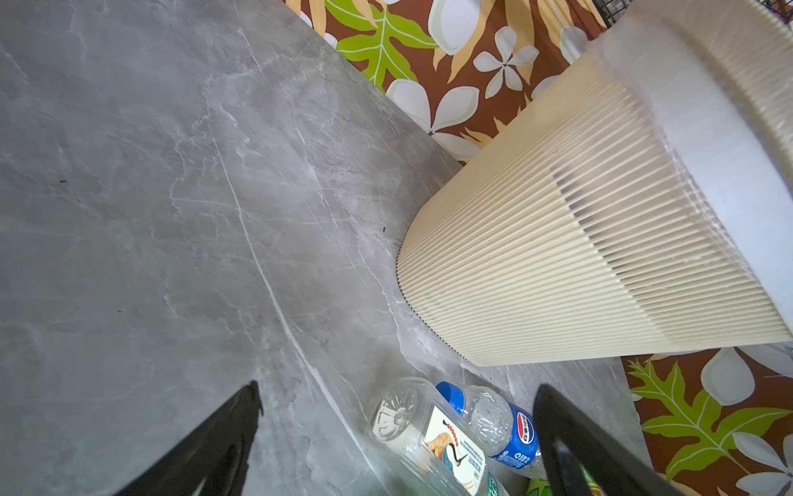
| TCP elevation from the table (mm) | 161 |
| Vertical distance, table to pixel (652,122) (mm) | 253 |
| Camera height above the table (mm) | 247 |
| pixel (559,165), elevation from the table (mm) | 204 |
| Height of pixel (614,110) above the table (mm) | 243 |
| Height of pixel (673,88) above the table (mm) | 266 |
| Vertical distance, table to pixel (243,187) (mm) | 0 |
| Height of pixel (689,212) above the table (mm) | 246 |
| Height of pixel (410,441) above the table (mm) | 61 |
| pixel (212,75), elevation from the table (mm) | 0 |
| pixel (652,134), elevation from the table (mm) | 250 |
